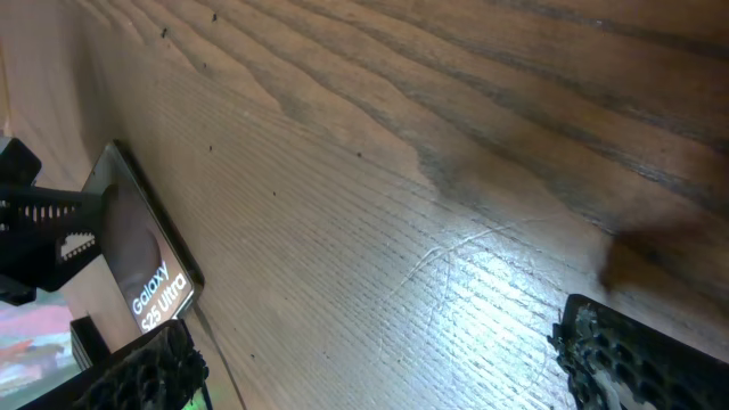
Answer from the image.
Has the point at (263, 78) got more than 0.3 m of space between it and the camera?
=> no
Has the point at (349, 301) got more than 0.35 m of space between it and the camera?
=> no
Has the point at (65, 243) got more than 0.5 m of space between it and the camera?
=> no
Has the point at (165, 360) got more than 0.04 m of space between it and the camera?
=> yes
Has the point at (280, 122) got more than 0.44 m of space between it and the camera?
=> no
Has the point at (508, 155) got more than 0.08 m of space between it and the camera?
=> yes
